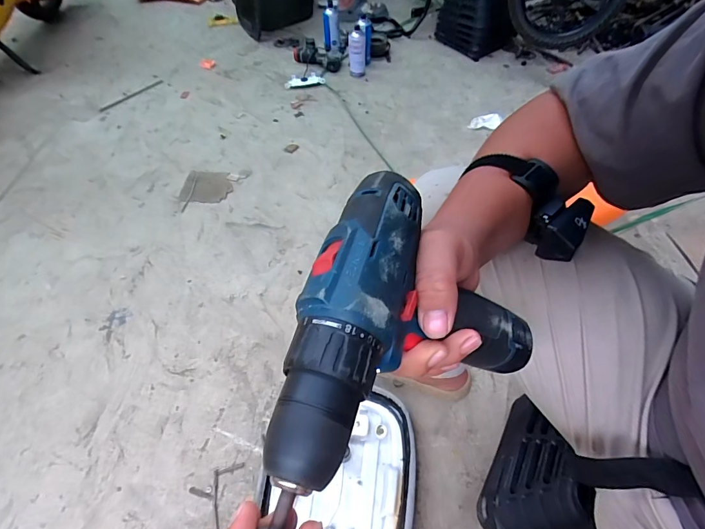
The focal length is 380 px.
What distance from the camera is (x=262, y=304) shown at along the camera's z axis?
934 millimetres

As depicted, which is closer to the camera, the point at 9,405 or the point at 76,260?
the point at 9,405

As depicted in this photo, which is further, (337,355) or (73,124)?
(73,124)

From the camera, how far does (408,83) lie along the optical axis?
1401mm

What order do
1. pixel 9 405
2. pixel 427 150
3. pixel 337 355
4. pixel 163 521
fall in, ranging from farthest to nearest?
pixel 427 150 > pixel 9 405 > pixel 163 521 > pixel 337 355

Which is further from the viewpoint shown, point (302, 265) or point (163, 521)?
point (302, 265)

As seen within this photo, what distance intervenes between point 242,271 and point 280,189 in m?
0.297

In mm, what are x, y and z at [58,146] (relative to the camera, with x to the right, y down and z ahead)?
(-906, -364, 1182)

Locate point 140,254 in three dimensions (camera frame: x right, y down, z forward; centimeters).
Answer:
(-55.6, -2.6, 100.2)

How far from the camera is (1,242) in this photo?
3.277 feet

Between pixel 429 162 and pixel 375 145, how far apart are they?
0.638 ft

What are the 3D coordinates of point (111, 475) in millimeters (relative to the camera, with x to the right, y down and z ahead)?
(-450, 395, 708)

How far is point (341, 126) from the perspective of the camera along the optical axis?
1.270m

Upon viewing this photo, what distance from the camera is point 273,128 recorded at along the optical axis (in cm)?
125.7

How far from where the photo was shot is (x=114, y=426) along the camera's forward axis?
0.760 m

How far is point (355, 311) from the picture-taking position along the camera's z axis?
18.6 cm

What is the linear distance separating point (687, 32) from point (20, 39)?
6.619ft

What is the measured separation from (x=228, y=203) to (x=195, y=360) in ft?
1.519

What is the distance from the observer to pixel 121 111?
127.0cm

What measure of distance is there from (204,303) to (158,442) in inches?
12.43

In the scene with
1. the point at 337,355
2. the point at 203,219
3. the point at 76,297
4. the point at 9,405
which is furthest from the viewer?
the point at 203,219

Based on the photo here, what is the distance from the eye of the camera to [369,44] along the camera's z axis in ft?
4.649

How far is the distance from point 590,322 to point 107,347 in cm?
93.7
